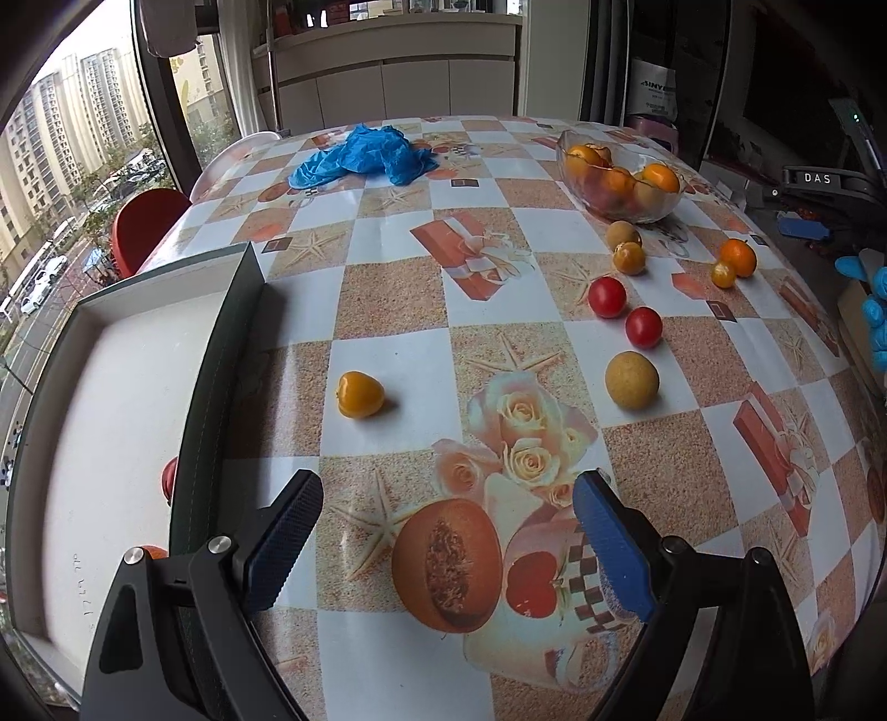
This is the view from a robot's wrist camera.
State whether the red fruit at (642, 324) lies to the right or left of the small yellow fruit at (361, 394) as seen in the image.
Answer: right
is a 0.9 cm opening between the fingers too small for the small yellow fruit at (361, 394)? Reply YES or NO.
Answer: YES
